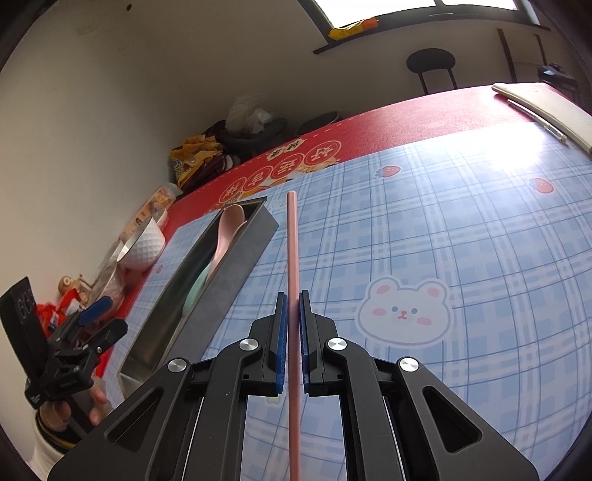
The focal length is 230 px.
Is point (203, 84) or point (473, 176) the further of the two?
point (203, 84)

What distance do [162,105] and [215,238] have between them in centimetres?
113.4

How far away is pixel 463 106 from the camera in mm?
243

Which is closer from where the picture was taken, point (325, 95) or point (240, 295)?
point (240, 295)

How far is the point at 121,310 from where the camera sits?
425mm

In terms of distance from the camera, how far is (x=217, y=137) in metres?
0.96

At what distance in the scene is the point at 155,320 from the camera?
0.770ft

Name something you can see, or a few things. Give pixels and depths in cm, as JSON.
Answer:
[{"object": "pink chopstick", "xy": [292, 241], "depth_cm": 13.3}]

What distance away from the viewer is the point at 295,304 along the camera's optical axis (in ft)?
0.38

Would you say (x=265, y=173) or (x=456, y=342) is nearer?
(x=456, y=342)

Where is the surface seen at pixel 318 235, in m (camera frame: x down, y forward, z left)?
(-0.011, 0.231, -0.027)

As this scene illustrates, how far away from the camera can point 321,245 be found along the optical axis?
0.22 meters

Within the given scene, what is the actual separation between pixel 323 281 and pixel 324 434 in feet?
0.40

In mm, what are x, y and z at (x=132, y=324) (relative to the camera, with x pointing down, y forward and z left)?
(150, 340, 305)

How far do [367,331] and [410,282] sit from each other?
0.150ft

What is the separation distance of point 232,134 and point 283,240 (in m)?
0.93

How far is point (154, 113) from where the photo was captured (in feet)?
2.89

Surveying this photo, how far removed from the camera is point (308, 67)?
0.87 metres
